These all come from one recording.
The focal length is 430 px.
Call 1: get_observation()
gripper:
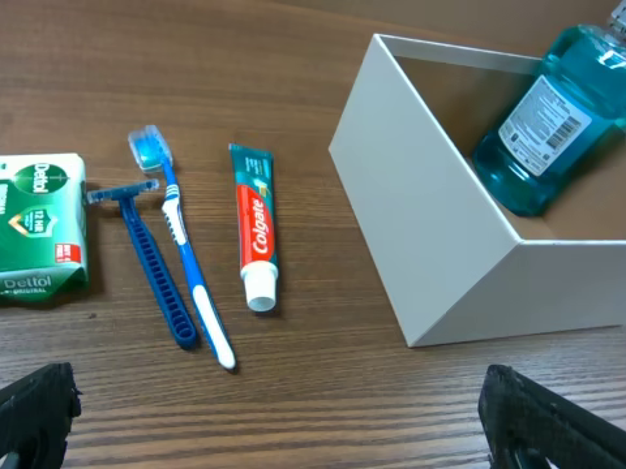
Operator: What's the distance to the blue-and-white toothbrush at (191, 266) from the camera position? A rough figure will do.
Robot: Somewhere near 24 centimetres.
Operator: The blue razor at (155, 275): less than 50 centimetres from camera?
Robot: Yes
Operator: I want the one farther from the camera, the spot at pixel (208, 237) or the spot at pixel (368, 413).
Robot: The spot at pixel (208, 237), I'd say.
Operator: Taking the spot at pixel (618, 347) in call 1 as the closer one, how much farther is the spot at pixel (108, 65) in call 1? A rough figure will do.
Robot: Just about 5 centimetres.
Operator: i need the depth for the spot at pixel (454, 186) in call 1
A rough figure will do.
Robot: About 22 centimetres.
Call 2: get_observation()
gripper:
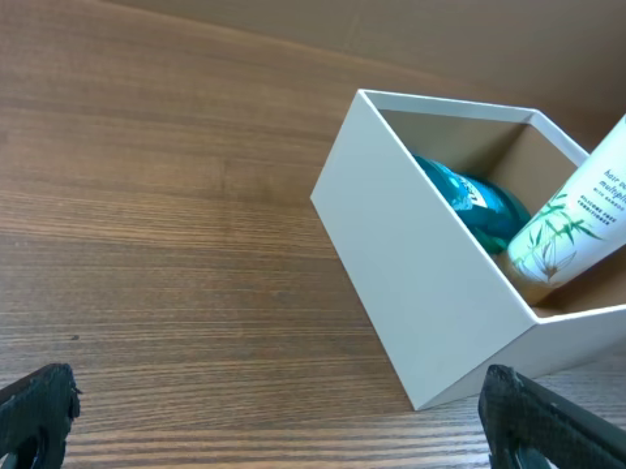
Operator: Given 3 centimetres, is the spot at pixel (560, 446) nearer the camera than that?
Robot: No
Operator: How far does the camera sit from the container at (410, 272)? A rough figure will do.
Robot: That's 25 centimetres.
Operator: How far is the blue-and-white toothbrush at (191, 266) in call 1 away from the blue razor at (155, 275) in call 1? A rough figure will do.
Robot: My estimate is 2 centimetres.
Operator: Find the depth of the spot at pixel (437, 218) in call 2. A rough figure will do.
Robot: Around 23 centimetres.
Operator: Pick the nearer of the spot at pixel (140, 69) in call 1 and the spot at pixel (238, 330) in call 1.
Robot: Looks like the spot at pixel (238, 330) in call 1.
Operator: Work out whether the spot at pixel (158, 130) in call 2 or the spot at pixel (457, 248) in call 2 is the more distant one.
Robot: I think the spot at pixel (158, 130) in call 2.
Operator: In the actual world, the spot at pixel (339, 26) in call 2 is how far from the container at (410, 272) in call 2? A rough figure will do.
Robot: I get 45 centimetres.
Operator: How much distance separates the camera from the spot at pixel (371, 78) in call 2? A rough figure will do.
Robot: About 57 centimetres.
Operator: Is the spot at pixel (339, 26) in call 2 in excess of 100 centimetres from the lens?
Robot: No
